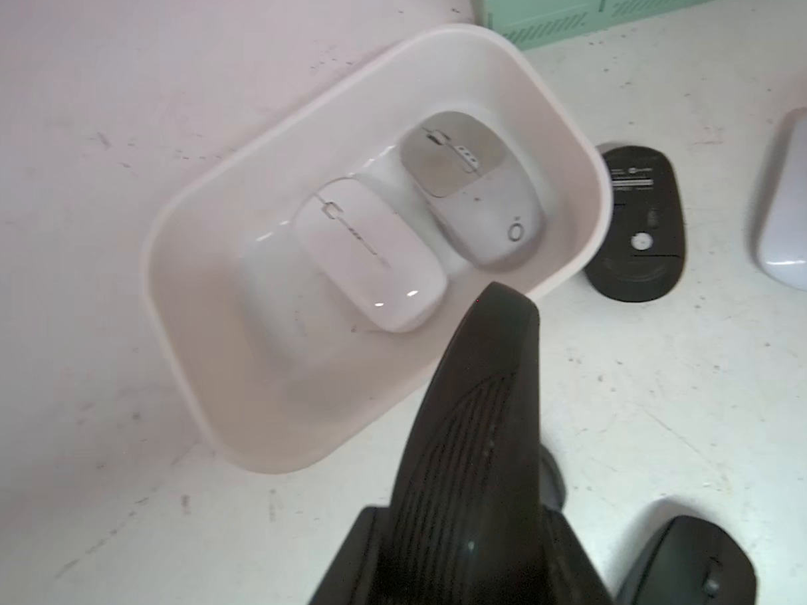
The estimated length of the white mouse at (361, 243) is 11.1 centimeters.
